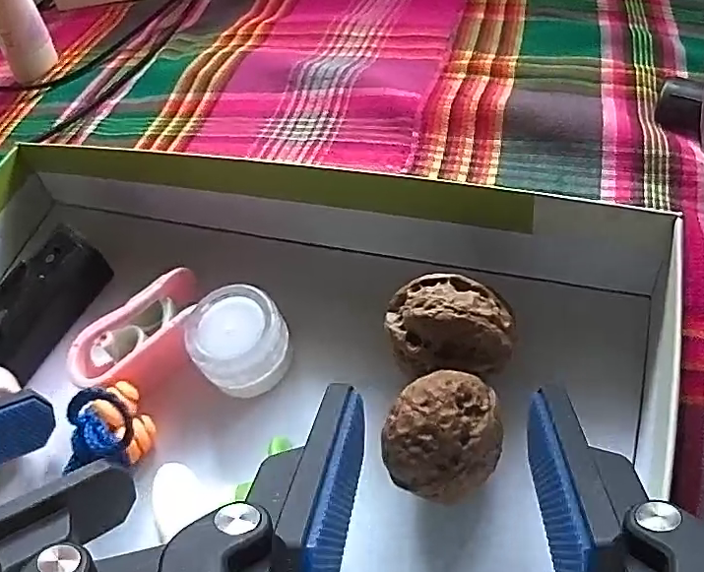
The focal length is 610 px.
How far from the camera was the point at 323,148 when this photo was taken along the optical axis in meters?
0.229

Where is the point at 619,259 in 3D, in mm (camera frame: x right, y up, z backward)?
(71, 7, -149)

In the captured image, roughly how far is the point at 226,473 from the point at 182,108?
17.8cm

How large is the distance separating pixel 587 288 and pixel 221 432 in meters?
0.110

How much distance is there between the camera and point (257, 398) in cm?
16.7

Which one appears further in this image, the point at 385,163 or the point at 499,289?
the point at 385,163

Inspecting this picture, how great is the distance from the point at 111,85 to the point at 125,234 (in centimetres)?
13.3

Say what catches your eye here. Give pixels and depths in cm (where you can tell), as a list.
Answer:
- shallow white cardboard box (660,338)
- pink-and-green plaid cloth (365,64): 25.4 cm

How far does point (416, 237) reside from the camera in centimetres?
17.2

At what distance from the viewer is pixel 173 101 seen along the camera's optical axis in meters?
0.272

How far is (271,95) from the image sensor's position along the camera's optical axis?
10.01 inches

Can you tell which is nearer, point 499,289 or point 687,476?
point 687,476

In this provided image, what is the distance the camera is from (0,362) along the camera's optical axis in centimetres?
17.4

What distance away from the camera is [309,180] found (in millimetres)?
171

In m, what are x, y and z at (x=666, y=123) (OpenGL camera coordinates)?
(0.117, 0.061, -0.199)

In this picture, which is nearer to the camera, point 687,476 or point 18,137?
point 687,476

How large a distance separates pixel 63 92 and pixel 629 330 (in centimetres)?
32.1

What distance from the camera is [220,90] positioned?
0.265m
